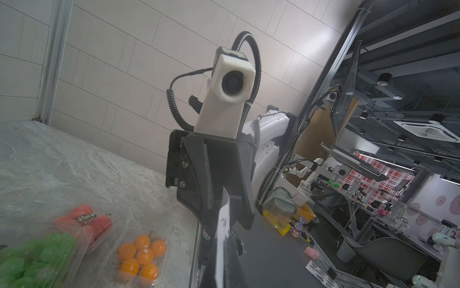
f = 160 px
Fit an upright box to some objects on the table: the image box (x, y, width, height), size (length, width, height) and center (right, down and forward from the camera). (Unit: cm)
clear plastic container: [103, 228, 67, 59]; [10.7, 10.6, 3.1]; [-17.9, 20.5, 31.2] cm

